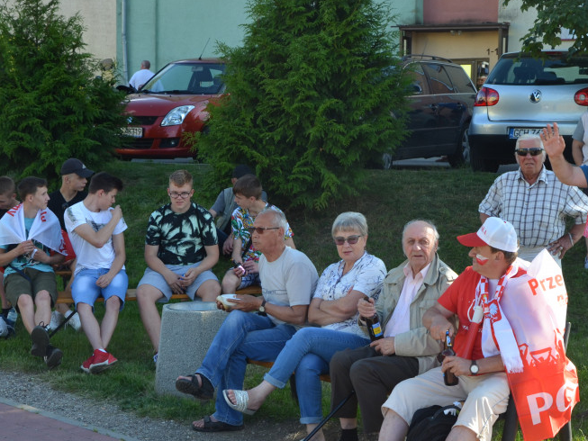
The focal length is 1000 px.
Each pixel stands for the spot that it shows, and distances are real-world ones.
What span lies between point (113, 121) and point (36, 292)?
4.49 m

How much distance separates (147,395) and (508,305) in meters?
2.93

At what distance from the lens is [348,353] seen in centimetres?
587

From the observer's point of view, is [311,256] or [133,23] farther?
[133,23]

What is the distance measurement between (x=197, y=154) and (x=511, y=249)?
6843mm

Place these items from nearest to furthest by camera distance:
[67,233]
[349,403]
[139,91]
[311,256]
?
[349,403] < [67,233] < [311,256] < [139,91]

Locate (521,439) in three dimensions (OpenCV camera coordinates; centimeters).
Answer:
(135, 130, 585)

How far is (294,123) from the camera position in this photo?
34.9ft

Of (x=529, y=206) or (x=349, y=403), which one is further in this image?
(x=529, y=206)

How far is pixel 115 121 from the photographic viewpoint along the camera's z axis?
12436mm

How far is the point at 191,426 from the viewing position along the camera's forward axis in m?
6.39

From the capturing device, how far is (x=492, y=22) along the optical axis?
25.0m

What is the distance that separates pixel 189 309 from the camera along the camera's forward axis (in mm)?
7062

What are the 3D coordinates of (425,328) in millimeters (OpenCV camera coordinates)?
(747, 616, 5641)

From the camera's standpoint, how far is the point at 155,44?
29361 millimetres

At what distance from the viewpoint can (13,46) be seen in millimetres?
11981

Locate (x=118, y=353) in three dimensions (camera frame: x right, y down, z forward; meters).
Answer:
(-1.45, 1.10, 8.24)

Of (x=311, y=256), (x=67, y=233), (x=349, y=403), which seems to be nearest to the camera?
(x=349, y=403)

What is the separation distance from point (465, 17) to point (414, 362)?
20.9 meters

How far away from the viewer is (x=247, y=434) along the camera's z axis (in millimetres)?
6271

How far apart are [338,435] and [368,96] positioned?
5.22 m

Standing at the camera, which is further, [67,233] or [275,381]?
[67,233]

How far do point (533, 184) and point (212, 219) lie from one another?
2.89 metres
